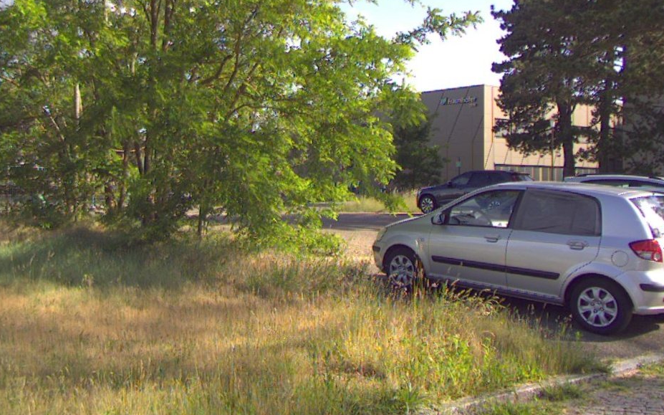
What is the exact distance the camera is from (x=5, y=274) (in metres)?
8.37

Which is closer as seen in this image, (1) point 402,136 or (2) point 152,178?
(2) point 152,178

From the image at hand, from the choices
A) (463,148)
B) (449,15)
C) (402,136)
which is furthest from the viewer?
(463,148)

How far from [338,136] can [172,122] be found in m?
2.42

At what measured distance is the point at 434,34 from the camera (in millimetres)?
11607

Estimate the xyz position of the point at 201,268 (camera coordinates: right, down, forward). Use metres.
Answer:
(-1.77, 0.80, 9.50)

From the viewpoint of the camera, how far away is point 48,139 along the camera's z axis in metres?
14.1

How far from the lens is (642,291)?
303 inches

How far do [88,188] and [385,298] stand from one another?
26.2 ft

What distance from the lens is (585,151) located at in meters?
51.2

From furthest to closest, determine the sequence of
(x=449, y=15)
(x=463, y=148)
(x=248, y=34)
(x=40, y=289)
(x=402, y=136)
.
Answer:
(x=463, y=148)
(x=402, y=136)
(x=449, y=15)
(x=248, y=34)
(x=40, y=289)

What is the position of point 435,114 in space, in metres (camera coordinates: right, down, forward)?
(9.62, -8.64, 70.25)

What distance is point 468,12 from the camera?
1180 centimetres

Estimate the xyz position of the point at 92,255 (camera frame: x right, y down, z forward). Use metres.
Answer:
(-3.36, 0.67, 9.56)

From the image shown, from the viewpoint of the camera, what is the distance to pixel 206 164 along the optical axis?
9.11 m

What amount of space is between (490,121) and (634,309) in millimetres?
51857

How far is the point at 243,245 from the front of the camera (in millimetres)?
11198

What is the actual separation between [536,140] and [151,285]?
46986 millimetres

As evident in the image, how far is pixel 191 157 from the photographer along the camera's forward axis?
32.8ft

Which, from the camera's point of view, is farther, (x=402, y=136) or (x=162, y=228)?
(x=402, y=136)

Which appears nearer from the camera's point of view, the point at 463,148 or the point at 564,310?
the point at 564,310

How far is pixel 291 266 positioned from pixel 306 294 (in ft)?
2.41

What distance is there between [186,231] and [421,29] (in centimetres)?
499
